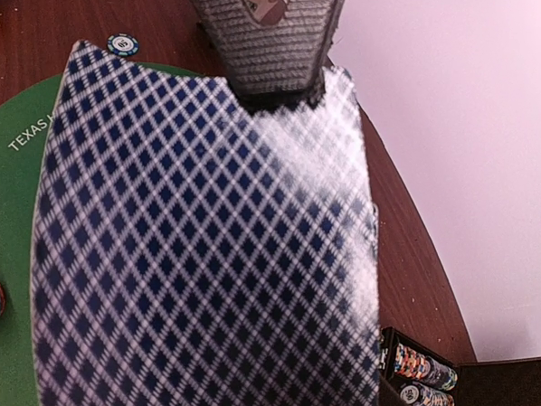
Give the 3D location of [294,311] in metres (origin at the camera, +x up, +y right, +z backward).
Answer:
(-0.023, 0.005, -0.062)

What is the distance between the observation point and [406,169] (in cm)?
57.3

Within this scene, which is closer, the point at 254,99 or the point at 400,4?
the point at 254,99

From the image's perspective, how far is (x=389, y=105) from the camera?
56.1 centimetres

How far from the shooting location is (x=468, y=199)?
0.497 metres

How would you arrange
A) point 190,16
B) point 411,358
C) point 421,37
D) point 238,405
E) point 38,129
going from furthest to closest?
point 421,37, point 190,16, point 411,358, point 38,129, point 238,405

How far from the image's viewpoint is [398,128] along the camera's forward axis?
22.14 inches

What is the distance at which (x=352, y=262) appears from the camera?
6.9 cm

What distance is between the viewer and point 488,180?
0.461 meters

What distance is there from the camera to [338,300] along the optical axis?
0.066 metres

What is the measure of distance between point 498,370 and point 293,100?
1.801 ft

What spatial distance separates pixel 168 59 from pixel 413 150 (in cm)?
46.6

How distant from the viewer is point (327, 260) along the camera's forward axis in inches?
2.66

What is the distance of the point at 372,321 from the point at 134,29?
42.1 centimetres

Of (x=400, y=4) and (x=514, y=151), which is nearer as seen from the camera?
(x=514, y=151)

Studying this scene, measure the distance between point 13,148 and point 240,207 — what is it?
0.864 ft

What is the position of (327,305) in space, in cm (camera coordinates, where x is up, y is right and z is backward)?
(-2.3, 1.3, -6.5)

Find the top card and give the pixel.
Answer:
[201,255]
